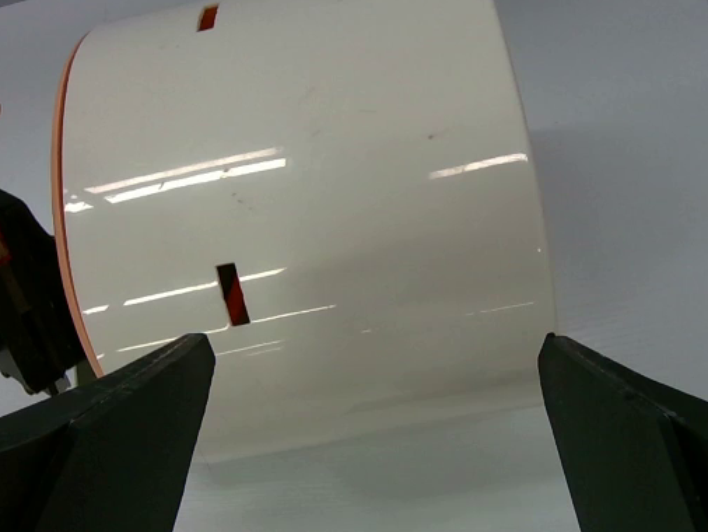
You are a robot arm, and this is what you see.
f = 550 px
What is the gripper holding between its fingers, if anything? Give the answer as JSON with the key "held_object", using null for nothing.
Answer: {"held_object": null}
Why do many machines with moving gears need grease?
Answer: Grease reduces friction and wear between the gear teeth.
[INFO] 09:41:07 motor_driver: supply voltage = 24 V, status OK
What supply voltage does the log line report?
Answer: 24 V
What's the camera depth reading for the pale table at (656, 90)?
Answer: 41.0 centimeters
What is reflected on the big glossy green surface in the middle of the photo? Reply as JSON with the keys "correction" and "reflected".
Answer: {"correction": "The big glossy surface is off-white, not green", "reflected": "bright streaks of light"}
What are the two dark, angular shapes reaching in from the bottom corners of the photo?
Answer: The gripper's fingers
